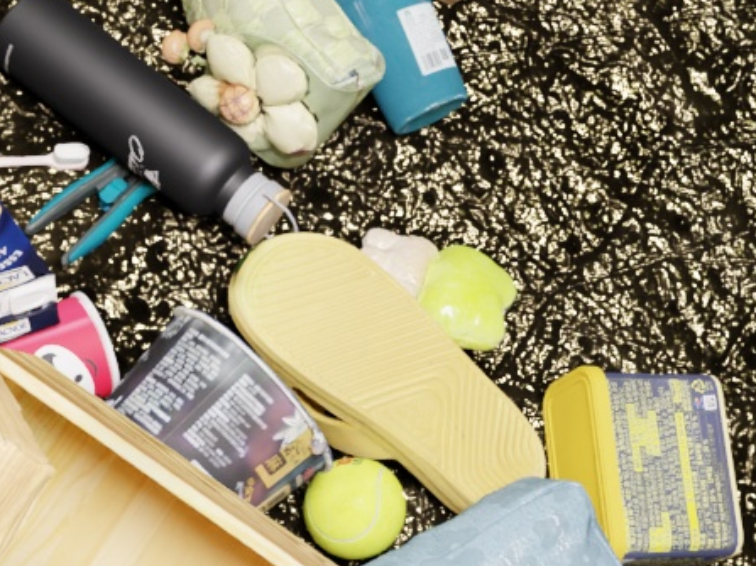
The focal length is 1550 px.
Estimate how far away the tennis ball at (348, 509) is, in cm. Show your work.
Opposite edges: (301, 509), (407, 509)
Real size across the view ~ 6.7 cm
Size in the image = 407 - 301 = 106 px
Depth = focal length * real size / size in the image = 1550 * 6.7 / 106 = 98.0 cm
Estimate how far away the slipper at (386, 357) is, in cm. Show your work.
Opposite edges: (254, 247), (488, 494)
Real size across the view ~ 22.4 cm
Size in the image = sqrt((488 - 254)**2 + (494 - 247)**2) = 340 px
Depth = focal length * real size / size in the image = 1550 * 22.4 / 340 = 102.1 cm
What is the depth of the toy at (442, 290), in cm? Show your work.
Opposite edges: (375, 228), (498, 347)
Real size across the view ~ 11.7 cm
Size in the image = sqrt((498 - 375)**2 + (347 - 228)**2) = 171 px
Depth = focal length * real size / size in the image = 1550 * 11.7 / 171 = 106.1 cm
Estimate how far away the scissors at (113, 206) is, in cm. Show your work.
Opposite edges: (146, 180), (62, 264)
Real size across the view ~ 7.9 cm
Size in the image = sqrt((146 - 62)**2 + (264 - 180)**2) = 119 px
Depth = focal length * real size / size in the image = 1550 * 7.9 / 119 = 102.9 cm
